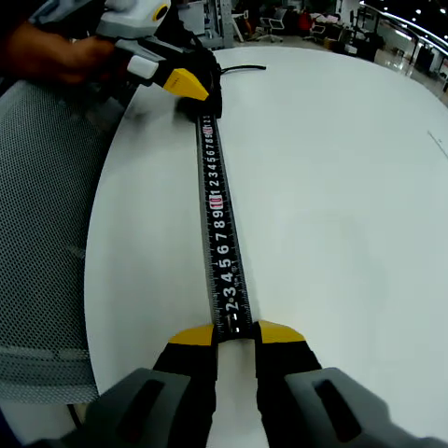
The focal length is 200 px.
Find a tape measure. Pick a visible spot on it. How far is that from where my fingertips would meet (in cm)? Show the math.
Where the fingertips would meet: pixel (243, 320), depth ≈ 12.5 cm
Tape measure: pixel (231, 315), depth ≈ 11.2 cm
Ahead = object depth - fingertip depth = 11.2 - 12.5 = -1.3 cm
Right of the fingertips ≈ -0.7 cm
Down from the fingertips ≈ -1.0 cm
Distance = √(ahead² + right² + down²) = √((-1.3)² + (-0.7)² + (-1.0)²) = 1.8 cm
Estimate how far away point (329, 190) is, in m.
0.168
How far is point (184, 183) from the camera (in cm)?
18.1
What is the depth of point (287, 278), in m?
0.139
